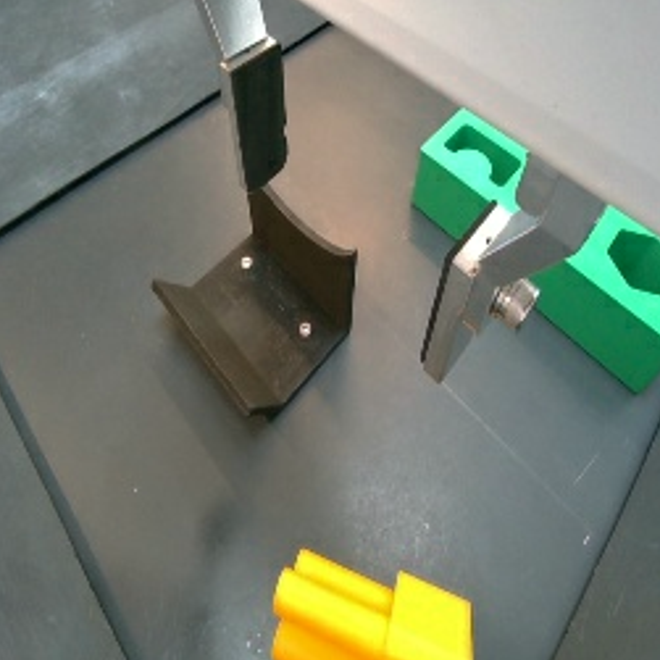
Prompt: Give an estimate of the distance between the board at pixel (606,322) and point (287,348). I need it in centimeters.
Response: 24.7

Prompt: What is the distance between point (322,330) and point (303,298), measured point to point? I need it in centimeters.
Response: 2.9

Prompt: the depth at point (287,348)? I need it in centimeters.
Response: 32.9

